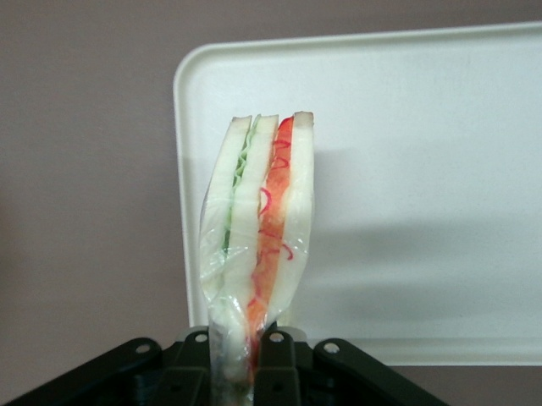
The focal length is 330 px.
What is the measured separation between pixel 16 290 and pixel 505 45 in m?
0.465

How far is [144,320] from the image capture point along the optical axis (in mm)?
297

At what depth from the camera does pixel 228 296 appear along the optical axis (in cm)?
12.3

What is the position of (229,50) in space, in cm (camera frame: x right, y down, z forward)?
(-3.4, -12.4, 25.8)

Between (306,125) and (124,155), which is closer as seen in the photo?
(306,125)

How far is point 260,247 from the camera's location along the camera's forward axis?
0.422 ft

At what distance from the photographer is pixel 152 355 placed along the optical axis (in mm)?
106

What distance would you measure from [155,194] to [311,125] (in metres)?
0.176

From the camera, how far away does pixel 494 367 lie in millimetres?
277

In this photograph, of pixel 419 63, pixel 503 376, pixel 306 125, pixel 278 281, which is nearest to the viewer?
pixel 278 281

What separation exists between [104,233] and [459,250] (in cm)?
30.4

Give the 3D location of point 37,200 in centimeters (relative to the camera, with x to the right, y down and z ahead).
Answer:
(-21.1, -0.6, 29.3)

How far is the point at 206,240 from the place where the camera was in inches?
5.13

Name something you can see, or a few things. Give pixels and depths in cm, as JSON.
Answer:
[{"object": "tray", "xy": [423, 169], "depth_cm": 26.3}, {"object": "sandwich", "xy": [258, 229], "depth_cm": 13.0}]

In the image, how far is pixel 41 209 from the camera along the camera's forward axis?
0.962ft

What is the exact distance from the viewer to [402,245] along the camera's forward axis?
0.271m

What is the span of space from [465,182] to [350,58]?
0.135 metres
